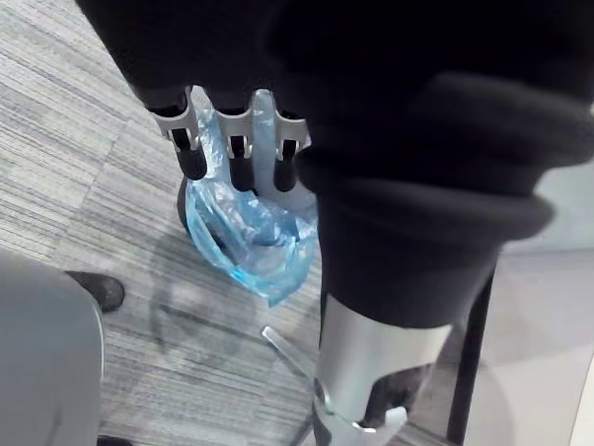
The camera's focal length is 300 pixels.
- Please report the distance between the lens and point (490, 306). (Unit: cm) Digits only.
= 97.3
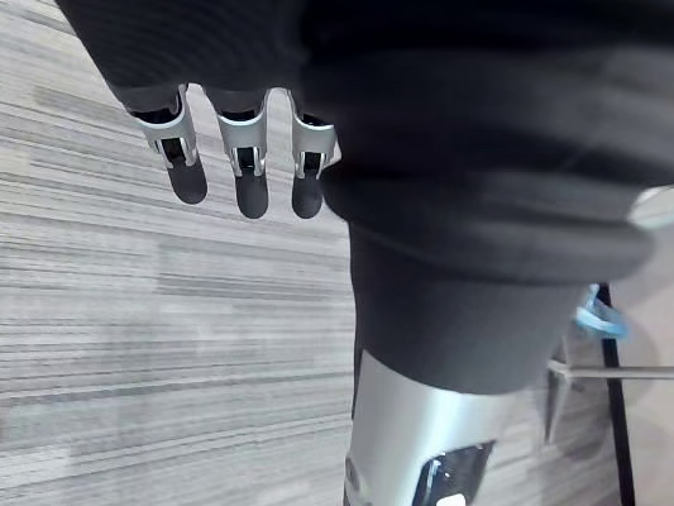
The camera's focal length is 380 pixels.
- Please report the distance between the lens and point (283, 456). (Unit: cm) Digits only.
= 63.4
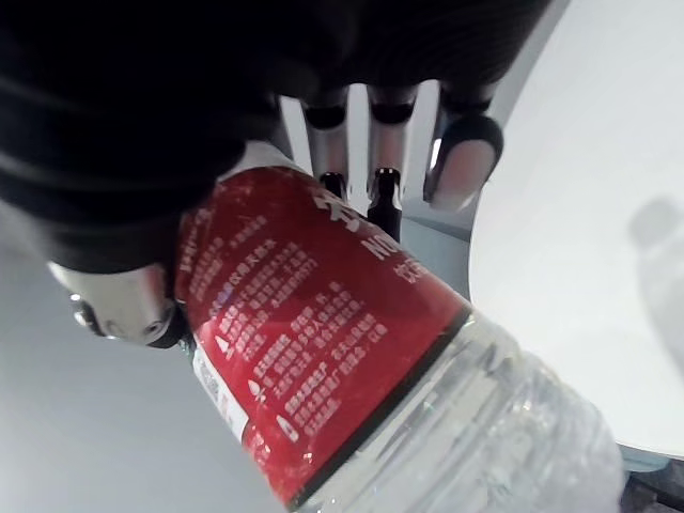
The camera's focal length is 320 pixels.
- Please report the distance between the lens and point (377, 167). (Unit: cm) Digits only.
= 13.5
